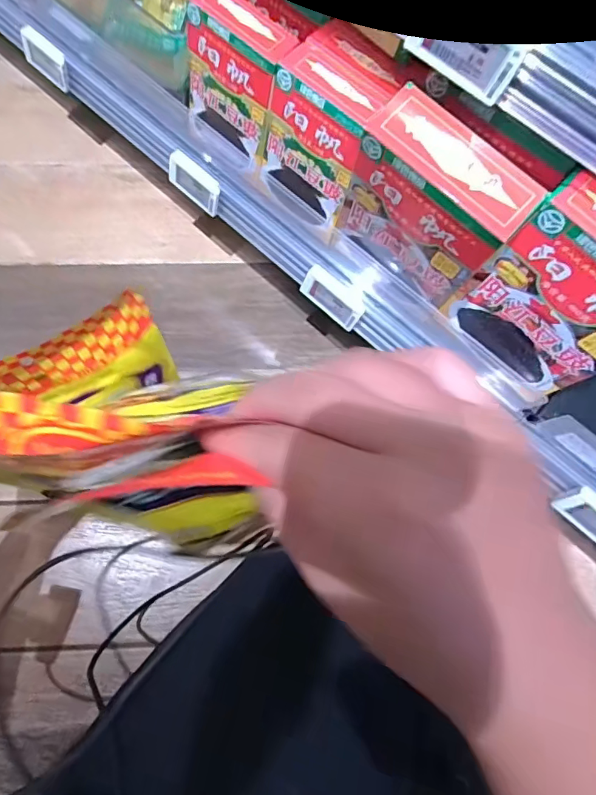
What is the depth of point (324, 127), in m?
0.390
